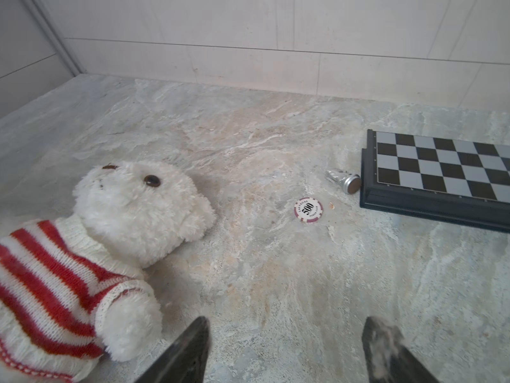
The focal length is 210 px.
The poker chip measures 4.1 centimetres across.
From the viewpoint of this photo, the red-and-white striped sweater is 16.9 centimetres away.
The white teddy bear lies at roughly 16.6 centimetres from the camera.
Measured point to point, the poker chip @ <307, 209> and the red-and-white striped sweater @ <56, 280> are 25.8 centimetres apart.
